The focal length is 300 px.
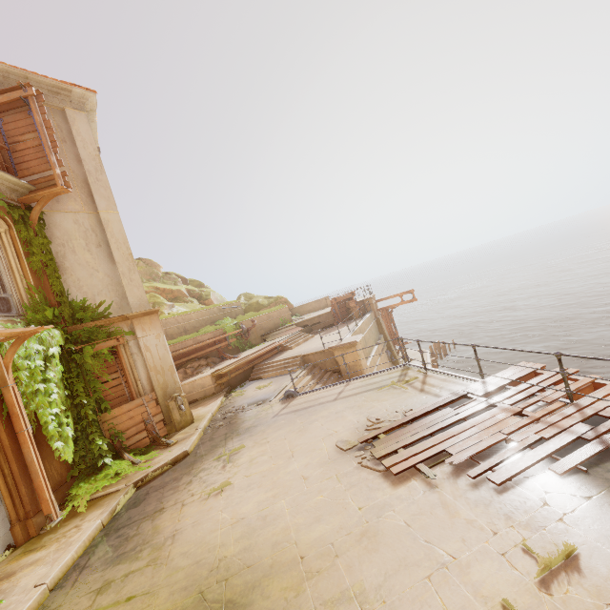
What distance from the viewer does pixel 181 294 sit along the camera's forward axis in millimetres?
28406

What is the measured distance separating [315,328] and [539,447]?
1955cm

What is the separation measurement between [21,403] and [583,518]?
34.2 feet

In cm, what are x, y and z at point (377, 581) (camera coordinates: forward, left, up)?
(348, -83, -316)

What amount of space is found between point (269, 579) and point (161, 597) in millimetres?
1621

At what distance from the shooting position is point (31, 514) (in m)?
6.79

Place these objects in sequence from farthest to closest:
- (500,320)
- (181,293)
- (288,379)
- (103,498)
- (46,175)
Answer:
(500,320), (181,293), (288,379), (46,175), (103,498)

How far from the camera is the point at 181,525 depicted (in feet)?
18.7

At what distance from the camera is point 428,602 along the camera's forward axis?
311 cm

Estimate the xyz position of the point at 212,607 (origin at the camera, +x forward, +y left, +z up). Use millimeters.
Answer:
(3824, 1165, -3794)

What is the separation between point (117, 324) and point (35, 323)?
2286 mm

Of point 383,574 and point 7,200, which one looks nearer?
point 383,574

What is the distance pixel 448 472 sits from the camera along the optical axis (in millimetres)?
4863

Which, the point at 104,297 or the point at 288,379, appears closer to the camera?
the point at 104,297

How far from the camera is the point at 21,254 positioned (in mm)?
8836

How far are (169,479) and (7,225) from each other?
27.9 ft

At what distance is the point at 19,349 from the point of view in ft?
24.4

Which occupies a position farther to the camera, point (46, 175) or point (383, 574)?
point (46, 175)

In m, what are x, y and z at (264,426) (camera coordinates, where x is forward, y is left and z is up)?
(9.28, 1.23, -3.70)

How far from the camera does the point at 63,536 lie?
6328mm

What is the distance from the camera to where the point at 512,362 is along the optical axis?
2711 centimetres

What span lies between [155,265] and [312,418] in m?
28.3

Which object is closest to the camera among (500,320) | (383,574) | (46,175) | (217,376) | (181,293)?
(383,574)
